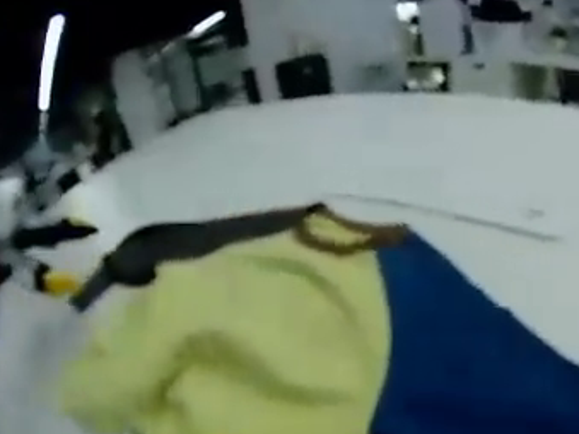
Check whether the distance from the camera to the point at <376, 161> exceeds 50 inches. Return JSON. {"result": false}
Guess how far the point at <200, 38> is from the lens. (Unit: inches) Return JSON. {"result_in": 218.3}
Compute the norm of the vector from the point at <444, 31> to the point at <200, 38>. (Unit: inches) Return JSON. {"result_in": 187.8}
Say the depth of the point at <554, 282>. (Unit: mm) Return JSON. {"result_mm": 219}
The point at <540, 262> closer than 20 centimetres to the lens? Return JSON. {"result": false}
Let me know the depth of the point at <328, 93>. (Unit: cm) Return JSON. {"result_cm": 270.7}
